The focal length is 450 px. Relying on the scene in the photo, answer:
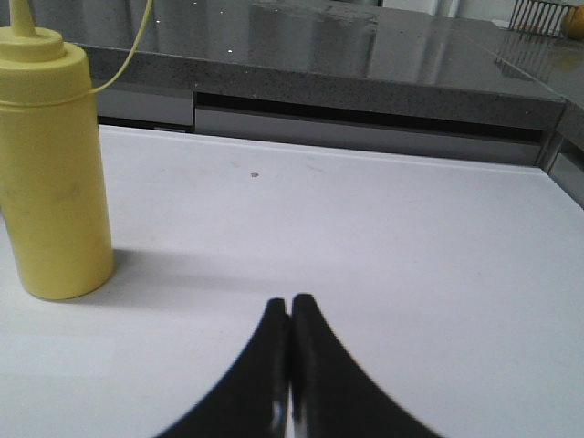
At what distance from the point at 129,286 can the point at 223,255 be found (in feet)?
0.261

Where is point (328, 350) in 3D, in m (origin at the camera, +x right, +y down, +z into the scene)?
(0.008, 0.027, 0.085)

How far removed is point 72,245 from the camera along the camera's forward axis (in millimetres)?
298

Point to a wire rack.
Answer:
[543,14]

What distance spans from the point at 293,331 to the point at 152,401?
0.674 ft

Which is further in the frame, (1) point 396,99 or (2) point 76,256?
(1) point 396,99

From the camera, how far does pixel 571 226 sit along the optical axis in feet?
1.599

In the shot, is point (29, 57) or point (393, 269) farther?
point (393, 269)

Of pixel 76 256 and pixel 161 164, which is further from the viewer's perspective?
pixel 161 164

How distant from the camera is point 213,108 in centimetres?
57.5

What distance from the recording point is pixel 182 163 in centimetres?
50.4

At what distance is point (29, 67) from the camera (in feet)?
0.785

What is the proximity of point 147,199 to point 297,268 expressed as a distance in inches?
6.60

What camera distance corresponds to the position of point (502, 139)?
1.960 ft

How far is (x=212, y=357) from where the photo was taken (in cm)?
29.3

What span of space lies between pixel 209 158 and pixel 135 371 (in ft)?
0.962

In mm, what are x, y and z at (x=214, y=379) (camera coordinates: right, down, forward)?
(-46, 106, 280)

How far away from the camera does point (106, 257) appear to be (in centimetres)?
33.0
